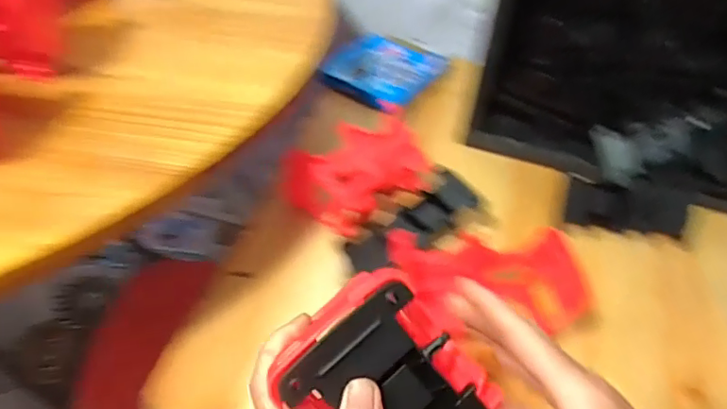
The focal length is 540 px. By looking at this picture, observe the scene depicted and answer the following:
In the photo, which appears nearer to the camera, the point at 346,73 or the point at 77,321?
the point at 346,73

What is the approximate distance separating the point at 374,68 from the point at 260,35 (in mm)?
286

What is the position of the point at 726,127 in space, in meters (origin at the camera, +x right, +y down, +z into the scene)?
(0.407, -0.087, 0.608)

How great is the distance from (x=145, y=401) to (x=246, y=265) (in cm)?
15.5

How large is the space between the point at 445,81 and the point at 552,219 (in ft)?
0.866

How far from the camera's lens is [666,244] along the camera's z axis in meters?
0.596

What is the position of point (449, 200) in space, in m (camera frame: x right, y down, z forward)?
(0.091, -0.004, 0.572)

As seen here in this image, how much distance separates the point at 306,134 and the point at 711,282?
47.2 centimetres

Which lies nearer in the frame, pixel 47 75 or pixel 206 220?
pixel 47 75

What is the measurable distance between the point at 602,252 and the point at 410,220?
20.9cm

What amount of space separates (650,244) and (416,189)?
0.265 metres

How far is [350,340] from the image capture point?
0.242 metres

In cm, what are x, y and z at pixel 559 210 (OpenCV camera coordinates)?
(21.3, 0.6, 58.8)

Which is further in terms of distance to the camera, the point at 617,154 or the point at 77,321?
the point at 77,321

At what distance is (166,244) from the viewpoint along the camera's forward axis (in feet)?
3.830

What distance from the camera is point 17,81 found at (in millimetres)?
399

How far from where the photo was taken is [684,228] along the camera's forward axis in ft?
2.016

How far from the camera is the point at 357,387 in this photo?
0.778 ft

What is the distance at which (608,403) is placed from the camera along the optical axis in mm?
253

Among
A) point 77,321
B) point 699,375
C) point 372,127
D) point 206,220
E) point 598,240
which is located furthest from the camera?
point 206,220

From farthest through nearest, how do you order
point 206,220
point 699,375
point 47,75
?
point 206,220 > point 699,375 > point 47,75

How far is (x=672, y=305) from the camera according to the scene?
547mm

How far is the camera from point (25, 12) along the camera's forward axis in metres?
0.386
